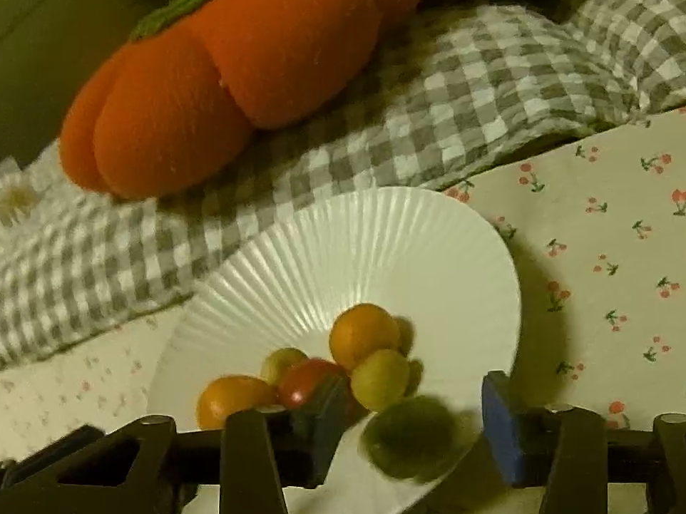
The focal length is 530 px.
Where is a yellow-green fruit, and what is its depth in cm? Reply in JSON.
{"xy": [379, 381], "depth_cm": 23.5}
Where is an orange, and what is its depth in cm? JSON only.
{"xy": [364, 329], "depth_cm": 25.7}
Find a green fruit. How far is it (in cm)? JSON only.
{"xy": [411, 438], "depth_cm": 21.3}
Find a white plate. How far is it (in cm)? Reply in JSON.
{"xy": [415, 252], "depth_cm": 28.9}
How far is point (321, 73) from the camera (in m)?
0.340
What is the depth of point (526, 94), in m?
0.328
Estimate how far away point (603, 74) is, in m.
0.352
